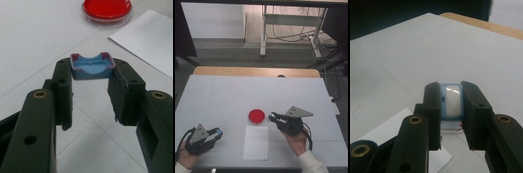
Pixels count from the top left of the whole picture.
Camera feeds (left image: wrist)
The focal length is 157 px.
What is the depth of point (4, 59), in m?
0.21
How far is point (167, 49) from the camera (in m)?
0.20
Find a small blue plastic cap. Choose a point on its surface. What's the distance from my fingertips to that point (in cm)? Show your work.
Where the fingertips would meet: at (87, 79), depth ~ 10.8 cm
Small blue plastic cap: at (92, 67), depth ~ 8.7 cm
Forward = object depth - fingertip depth = 8.7 - 10.8 = -2.1 cm
Right of the fingertips ~ 0.2 cm
Down from the fingertips ~ -0.6 cm
Straight-line distance = sqrt(forward**2 + right**2 + down**2) = sqrt((-2.1)**2 + 0.2**2 + (-0.6)**2) = 2.2 cm
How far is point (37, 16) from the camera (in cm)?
26.4
